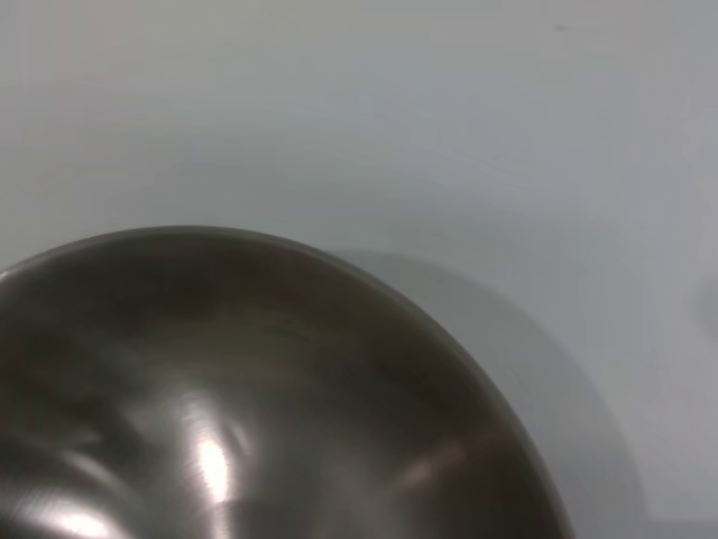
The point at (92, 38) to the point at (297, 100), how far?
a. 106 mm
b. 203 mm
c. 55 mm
a.
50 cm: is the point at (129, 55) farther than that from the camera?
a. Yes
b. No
b.
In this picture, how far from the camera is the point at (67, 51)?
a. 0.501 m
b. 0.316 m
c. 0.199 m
b.
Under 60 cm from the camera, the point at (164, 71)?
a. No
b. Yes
b.
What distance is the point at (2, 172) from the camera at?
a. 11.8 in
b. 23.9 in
a.
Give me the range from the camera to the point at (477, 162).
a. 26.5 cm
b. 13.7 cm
a.
